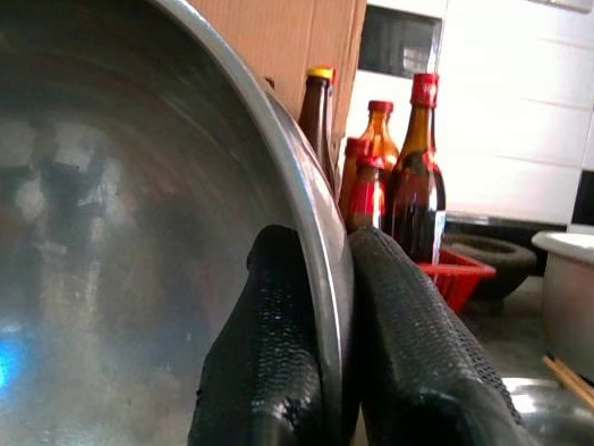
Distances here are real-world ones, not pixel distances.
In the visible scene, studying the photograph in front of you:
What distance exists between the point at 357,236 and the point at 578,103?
2.794ft

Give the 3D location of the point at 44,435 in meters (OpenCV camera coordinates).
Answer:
(-0.071, 0.059, 0.129)

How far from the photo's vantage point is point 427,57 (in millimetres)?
703

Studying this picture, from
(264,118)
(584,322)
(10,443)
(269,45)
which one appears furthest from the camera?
(269,45)

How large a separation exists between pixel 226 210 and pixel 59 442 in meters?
0.08

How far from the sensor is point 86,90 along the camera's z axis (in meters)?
0.12

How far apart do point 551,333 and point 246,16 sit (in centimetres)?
51.9

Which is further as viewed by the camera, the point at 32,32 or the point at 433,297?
the point at 32,32

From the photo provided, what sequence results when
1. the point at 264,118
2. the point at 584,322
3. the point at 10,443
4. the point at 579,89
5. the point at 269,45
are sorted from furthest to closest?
the point at 579,89 → the point at 269,45 → the point at 584,322 → the point at 10,443 → the point at 264,118

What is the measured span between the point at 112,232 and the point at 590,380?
48.4cm

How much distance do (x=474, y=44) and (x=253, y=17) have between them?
1.169 ft

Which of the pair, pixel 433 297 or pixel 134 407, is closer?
pixel 433 297

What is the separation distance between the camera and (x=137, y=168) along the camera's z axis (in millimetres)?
121

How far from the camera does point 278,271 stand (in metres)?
0.07

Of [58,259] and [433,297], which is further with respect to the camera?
[58,259]

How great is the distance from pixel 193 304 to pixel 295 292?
0.06 meters

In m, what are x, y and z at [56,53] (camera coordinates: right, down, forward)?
(-0.061, -0.042, 0.112)

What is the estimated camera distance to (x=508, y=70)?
73.5cm

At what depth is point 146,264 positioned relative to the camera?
124 millimetres

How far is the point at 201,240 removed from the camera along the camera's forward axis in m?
0.12

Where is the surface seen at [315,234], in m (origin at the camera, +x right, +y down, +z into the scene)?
(0.003, 0.001, 0.063)

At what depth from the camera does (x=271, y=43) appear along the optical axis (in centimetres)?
60.8

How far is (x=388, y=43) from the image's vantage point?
2.213ft
